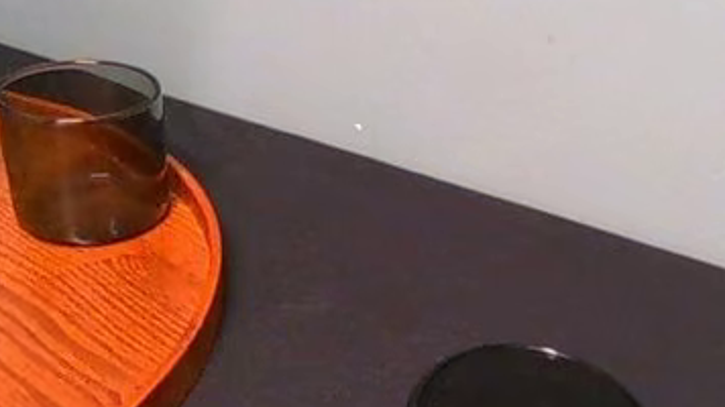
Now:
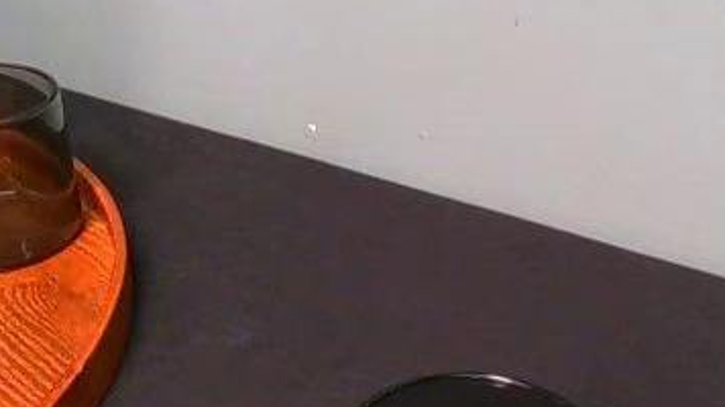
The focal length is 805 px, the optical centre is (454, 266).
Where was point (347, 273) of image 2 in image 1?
[402, 255]
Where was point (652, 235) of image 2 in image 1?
[663, 229]
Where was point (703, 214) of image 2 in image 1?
[709, 213]
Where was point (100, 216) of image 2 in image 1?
[185, 199]
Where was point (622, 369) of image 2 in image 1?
[642, 341]
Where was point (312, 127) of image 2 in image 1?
[359, 126]
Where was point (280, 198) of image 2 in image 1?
[335, 188]
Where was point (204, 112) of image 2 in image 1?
[258, 109]
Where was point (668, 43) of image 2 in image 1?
[685, 65]
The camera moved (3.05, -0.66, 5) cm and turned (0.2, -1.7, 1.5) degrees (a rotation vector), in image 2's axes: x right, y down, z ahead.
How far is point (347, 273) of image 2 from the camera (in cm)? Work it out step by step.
Match in image 1: (402, 255)
Lens distortion: small
Without the rotation = (402, 255) rotated by (-0.2, 1.7, -1.5) degrees = (426, 259)
Shift in x = 426 - 347 = 79 px
Pixels from centre = 426 - 454 = -28 px
Depth = (focal length × move right - pixels from centre × move ahead) / shift = (805 × 3.05 - (-28) × 5) / 79 = (2455.25 - (-140)) / 79 = 2595.25 / 79 = 32.9 cm
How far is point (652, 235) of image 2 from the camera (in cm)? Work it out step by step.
Match in image 1: (663, 229)
Lens distortion: small
Without the rotation = (663, 229) rotated by (-0.2, 1.7, -1.5) degrees = (688, 226)
Shift in x = 688 - 652 = 36 px
Pixels from centre = 688 - 454 = 234 px
Depth = (focal length × move right - pixels from centre × move ahead) / shift = (805 × 3.05 - 234 × 5) / 36 = (2455.25 - 1170) / 36 = 1285.25 / 36 = 35.7 cm
